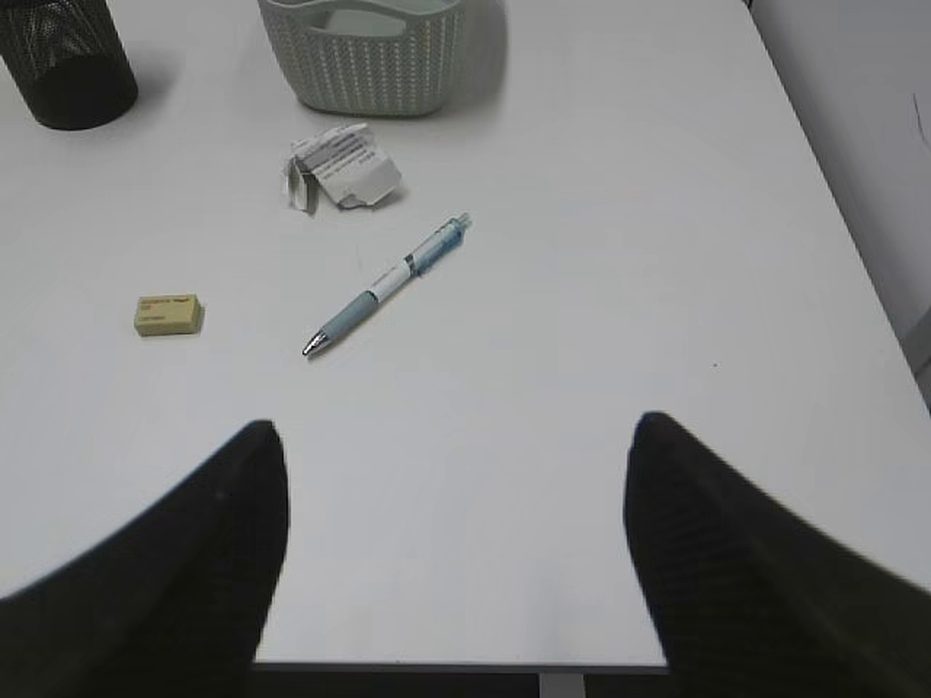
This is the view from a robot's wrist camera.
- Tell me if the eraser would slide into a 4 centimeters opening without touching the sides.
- Yes.
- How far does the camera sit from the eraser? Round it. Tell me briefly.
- About 40 centimeters.
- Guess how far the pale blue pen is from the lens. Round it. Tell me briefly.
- It's roughly 45 centimeters from the lens.
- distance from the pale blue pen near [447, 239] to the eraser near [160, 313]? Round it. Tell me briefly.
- Close to 17 centimeters.
